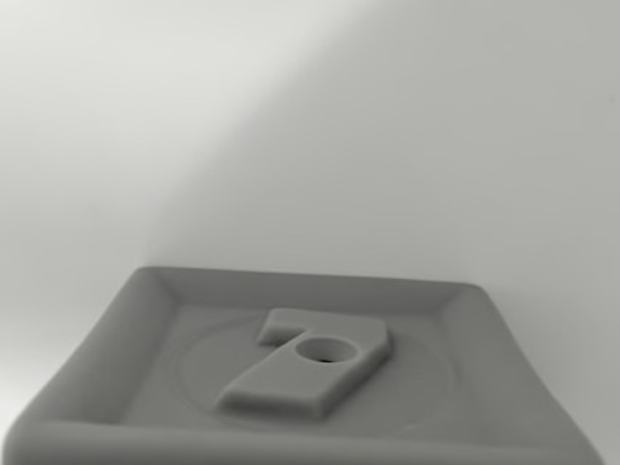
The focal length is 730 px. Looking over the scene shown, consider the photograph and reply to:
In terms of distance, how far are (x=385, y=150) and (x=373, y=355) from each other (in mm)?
33

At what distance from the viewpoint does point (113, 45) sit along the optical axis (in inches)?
4.17

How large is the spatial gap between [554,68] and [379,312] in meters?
0.04

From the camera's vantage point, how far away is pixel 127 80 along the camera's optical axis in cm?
10.7

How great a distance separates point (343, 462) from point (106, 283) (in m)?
0.06

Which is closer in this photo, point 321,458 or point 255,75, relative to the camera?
point 321,458

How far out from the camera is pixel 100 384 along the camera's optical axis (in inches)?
3.25

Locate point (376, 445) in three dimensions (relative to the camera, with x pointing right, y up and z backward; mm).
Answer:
(7, -21, -72)

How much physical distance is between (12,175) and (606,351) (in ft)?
0.31

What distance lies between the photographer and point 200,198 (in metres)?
0.11

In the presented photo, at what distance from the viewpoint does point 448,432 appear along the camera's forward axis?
0.08 meters

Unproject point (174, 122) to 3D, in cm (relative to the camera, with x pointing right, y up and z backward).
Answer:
(-2.0, 1.6, -10.8)

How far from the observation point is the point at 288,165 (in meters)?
0.11

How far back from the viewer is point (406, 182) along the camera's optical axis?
4.32 inches

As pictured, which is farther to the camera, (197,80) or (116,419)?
(197,80)

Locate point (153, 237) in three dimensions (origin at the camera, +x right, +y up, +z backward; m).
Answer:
(-0.024, -0.001, -0.112)

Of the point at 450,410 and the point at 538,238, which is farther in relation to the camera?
the point at 538,238

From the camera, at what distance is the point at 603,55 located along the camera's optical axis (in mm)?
105

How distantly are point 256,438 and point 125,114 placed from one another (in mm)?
56

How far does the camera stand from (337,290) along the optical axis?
4.35 inches

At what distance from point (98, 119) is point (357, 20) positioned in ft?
0.13
